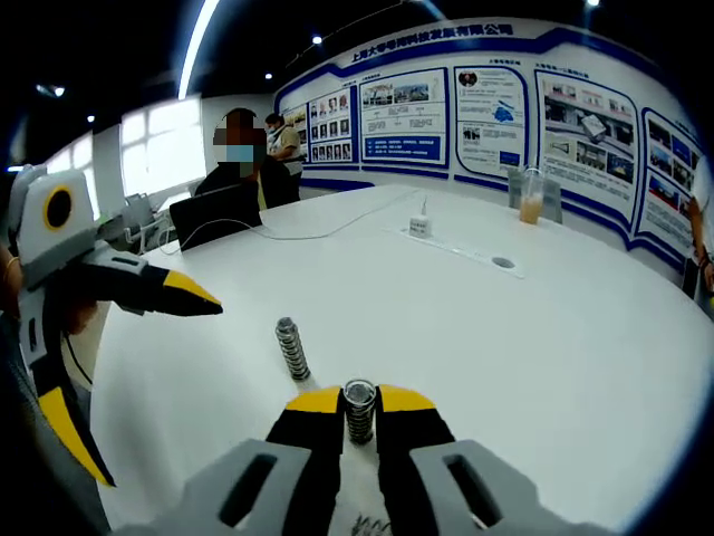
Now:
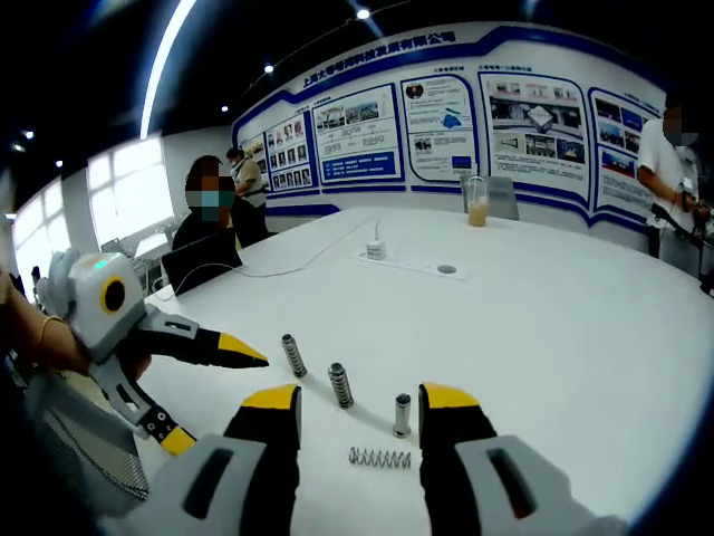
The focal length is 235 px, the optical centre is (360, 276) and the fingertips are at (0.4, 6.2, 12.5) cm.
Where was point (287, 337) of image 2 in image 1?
[286, 323]
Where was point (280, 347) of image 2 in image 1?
[274, 336]
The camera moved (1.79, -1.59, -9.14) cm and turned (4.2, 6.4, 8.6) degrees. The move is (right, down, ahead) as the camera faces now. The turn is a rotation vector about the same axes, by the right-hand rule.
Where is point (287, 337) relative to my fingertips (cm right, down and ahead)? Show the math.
In image 1: (286, 323)
Lens distortion: too large to triangulate
Depth by eye ≈ 23.8 cm
Right of the camera ≈ -7.9 cm
Down from the camera ≈ 6.6 cm
From the fingertips = (right, down, depth) - fingertips = (-7.9, 6.6, 23.8) - (0.4, 6.2, 12.5) = (-8.3, 0.4, 11.3) cm
Is that point where the fingertips would close? no
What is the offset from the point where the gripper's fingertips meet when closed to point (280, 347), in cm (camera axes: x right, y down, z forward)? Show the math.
In image 1: (274, 336)
Lens distortion: too large to triangulate
Depth by eye ≈ 30.3 cm
Right of the camera ≈ -11.2 cm
Down from the camera ≈ 10.0 cm
From the fingertips = (right, down, depth) - fingertips = (-11.2, 10.0, 30.3) - (0.4, 6.2, 12.5) = (-11.6, 3.8, 17.8) cm
Is that point where the fingertips would close? no
